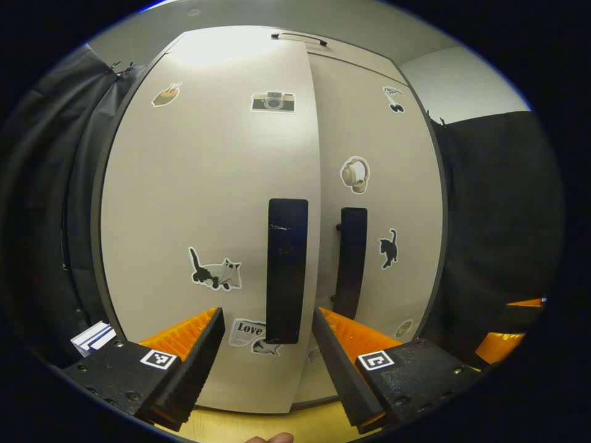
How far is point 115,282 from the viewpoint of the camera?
0.440 ft

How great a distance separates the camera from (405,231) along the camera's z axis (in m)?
0.254

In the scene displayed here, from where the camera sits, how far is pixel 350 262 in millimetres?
176

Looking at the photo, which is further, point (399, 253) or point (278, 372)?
point (399, 253)

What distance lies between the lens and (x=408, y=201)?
0.256m

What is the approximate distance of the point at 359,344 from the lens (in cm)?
8.6

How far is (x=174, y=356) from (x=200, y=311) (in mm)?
102

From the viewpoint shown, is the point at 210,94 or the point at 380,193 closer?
the point at 210,94

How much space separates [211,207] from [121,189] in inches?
4.22

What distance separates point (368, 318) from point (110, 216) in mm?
359

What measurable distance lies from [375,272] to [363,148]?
0.625 feet

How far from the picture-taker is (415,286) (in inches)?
10.15

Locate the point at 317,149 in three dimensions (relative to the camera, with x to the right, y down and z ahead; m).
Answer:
(0.021, -0.072, 0.164)

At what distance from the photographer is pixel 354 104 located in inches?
9.87

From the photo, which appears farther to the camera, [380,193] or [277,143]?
[380,193]

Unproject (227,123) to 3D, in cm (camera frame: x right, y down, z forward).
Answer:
(-6.0, -10.5, 15.5)

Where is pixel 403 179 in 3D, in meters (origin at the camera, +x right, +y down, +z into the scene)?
(0.163, -0.070, 0.257)

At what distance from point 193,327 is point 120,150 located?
0.215 meters

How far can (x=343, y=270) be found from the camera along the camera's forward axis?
176mm

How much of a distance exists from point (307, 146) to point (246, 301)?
0.161m

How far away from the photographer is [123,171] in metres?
0.139
